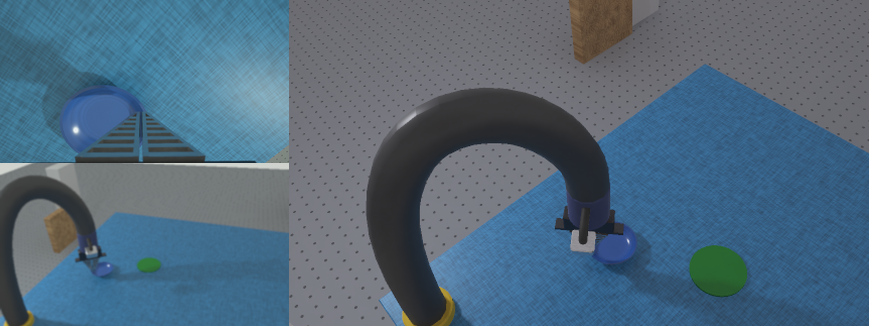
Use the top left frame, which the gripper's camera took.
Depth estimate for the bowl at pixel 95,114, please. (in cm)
roughly 17.2cm

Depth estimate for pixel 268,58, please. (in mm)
roughly 169mm

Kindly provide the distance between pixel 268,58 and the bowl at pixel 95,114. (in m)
roughly 0.209m

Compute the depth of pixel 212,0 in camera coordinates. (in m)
roughly 0.147m

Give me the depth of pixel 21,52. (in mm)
roughly 151mm

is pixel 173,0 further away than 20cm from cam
no

